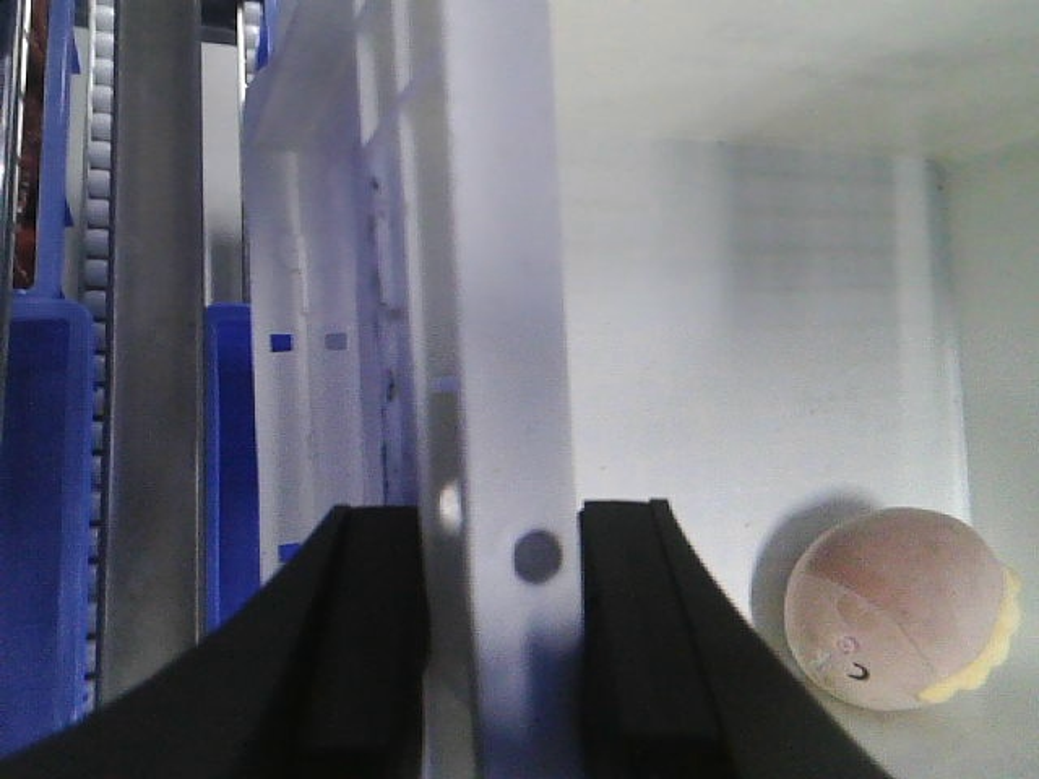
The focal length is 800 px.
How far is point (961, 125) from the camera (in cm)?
37.1
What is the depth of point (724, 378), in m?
0.36
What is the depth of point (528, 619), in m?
0.09
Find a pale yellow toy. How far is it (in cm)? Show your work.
Position in the image: (900, 615)
Opposite edges: (901, 508), (901, 708)
Size in the image = 708 - 508 = 200 px
Real size ≈ 7.5 cm
Distance from the camera = focal length × real size / size in the image = 800 × 7.5 / 200 = 30.0 cm
